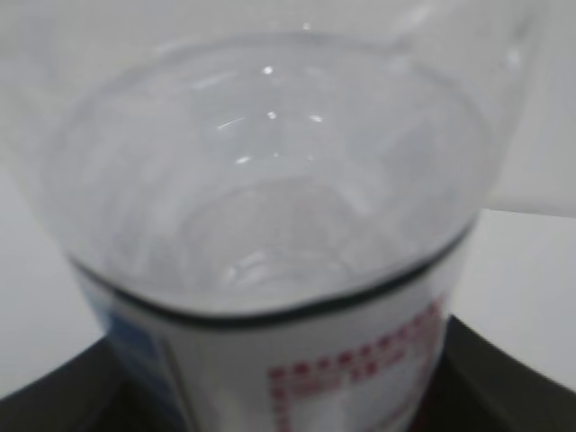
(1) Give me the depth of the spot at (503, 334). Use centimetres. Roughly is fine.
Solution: 27 centimetres
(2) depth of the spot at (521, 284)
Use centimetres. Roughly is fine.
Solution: 31 centimetres
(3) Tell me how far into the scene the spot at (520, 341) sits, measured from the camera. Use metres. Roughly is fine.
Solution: 0.27 metres
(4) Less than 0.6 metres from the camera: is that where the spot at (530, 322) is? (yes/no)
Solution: yes
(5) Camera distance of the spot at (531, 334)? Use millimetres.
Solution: 272 millimetres
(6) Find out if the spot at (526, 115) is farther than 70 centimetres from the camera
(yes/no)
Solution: no
